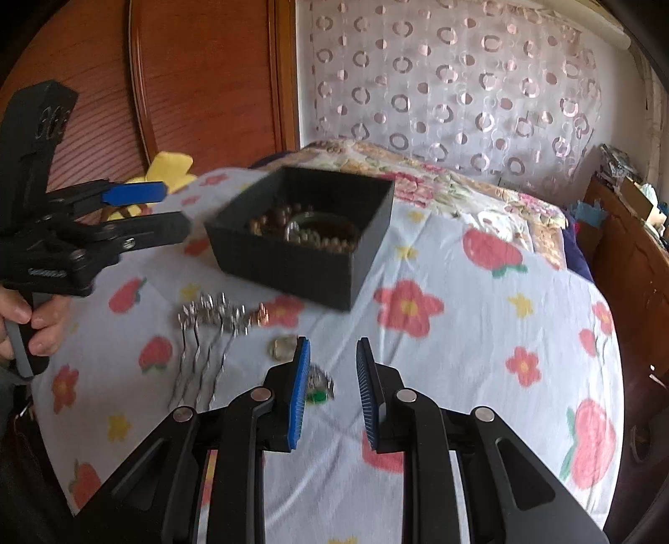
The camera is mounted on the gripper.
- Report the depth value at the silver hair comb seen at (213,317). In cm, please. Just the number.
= 17.9
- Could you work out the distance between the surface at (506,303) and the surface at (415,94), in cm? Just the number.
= 188.6
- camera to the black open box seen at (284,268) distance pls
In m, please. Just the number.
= 0.180
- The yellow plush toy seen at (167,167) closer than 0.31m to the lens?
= No
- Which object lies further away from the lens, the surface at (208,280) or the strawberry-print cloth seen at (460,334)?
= surface at (208,280)
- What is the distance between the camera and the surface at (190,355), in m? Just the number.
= 0.163
